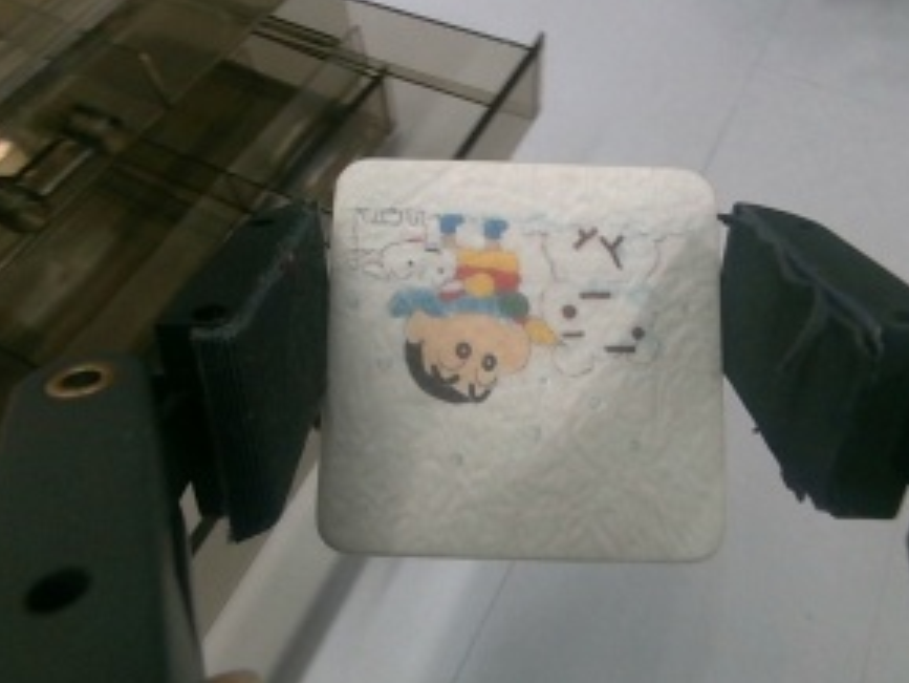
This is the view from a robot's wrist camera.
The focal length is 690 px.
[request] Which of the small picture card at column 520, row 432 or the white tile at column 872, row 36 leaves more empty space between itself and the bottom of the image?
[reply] The white tile.
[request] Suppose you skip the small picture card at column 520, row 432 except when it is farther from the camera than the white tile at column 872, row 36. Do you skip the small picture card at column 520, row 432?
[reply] Yes.
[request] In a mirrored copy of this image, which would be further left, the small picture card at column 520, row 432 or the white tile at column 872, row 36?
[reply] The white tile.
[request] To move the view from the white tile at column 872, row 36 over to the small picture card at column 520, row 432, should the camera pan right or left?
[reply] Left.
